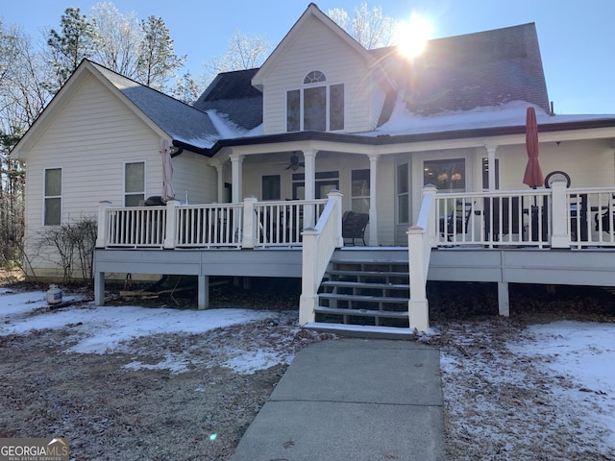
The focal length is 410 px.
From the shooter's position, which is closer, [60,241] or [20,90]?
[60,241]

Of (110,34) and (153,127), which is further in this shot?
(110,34)

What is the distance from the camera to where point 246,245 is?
7.32m

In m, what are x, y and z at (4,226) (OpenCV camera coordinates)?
(-12.66, -0.18, 16.97)

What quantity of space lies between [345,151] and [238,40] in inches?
801

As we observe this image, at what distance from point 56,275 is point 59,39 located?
16.3 m

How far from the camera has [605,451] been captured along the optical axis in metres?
2.54

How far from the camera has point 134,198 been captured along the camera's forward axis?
34.9 feet

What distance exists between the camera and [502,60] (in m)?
11.6

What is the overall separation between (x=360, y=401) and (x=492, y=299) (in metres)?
4.54

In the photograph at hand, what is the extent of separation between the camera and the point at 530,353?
4.44m

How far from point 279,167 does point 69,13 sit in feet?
59.8

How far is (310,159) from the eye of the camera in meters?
8.94

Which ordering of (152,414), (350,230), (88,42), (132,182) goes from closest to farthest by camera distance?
(152,414)
(350,230)
(132,182)
(88,42)

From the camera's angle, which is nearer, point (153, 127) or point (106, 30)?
point (153, 127)

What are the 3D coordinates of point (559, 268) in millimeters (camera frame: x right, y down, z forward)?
(3622, 545, 5836)

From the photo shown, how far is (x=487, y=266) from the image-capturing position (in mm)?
6156

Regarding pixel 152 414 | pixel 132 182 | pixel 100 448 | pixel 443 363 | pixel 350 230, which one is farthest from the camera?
pixel 132 182

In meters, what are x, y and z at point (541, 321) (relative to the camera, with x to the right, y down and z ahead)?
(3.39, 1.32, 5.89)

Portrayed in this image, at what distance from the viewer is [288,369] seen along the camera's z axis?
13.9 feet

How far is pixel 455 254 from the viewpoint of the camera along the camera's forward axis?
6.28m

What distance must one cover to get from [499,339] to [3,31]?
1082 inches

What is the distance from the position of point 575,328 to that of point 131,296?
26.3 feet
